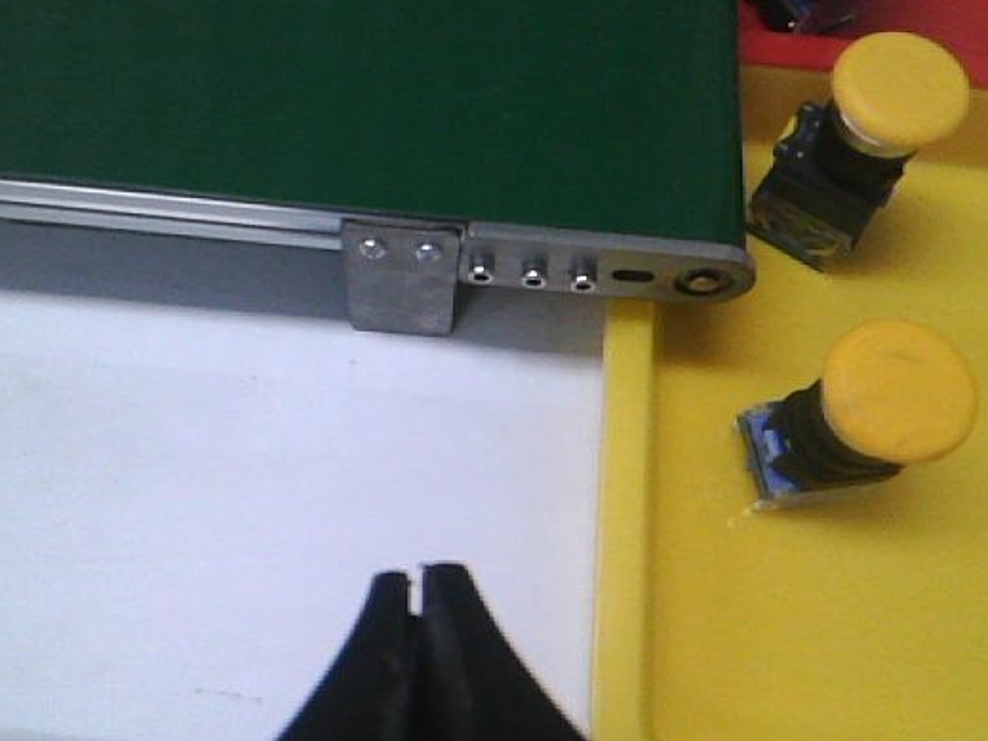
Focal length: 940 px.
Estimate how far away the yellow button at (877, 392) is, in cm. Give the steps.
Real size ≈ 3.6 cm
Edges: (823, 392), (975, 392)
Apparent size = 975 - 823 = 152 px
Distance = focal length · real size / apparent size = 940 · 3.6 / 152 = 22.3 cm
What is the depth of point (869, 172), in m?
0.283
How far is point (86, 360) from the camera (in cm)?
31.2
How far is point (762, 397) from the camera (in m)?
0.311
